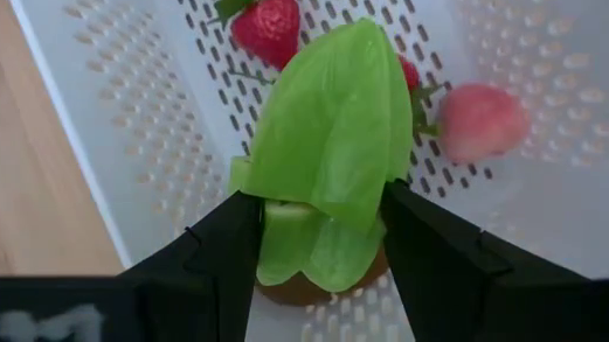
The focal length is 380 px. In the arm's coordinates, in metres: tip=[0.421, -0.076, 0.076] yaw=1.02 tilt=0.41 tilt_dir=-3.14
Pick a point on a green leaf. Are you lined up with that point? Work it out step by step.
Green leaf: pixel (331, 155)
Where the gripper would land: (319, 198)
Offset right in the picture: about 0.006 m
Offset up in the picture: about 0.014 m
Picture right, in the arm's axes = (cos(yaw), sin(yaw)) = (cos(1.02), sin(1.02)) = (0.523, 0.852)
Picture up, in the arm's axes = (-sin(yaw), cos(yaw)) = (-0.852, 0.523)
Move = offset right * picture right + offset up * picture up = 0.006 * (0.523, 0.852) + 0.014 * (-0.852, 0.523) = (-0.009, 0.012) m
Target = tip + move = (0.421, -0.076) + (-0.009, 0.012) = (0.412, -0.064) m
Length of the move = sqrt((-0.009)^2 + 0.012^2) = 0.015 m
Lined up (within 0.02 m)? 0.015 < 0.02, so yes
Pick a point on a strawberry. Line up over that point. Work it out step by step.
Strawberry: pixel (265, 21)
Where the gripper would land: (319, 198)
Offset right in the picture: about -0.028 m
Offset up in the picture: about 0.065 m
Picture right, in the arm's axes = (cos(yaw), sin(yaw)) = (cos(1.02), sin(1.02)) = (0.523, 0.852)
Picture up, in the arm's axes = (-sin(yaw), cos(yaw)) = (-0.852, 0.523)
Move = offset right * picture right + offset up * picture up = -0.028 * (0.523, 0.852) + 0.065 * (-0.852, 0.523) = (-0.070, 0.010) m
Target = tip + move = (0.421, -0.076) + (-0.070, 0.010) = (0.351, -0.066) m
Length of the move = sqrt((-0.070)^2 + 0.010^2) = 0.071 m
Lined up to begin with (within 0.02 m)? 0.071 >= 0.02, so no
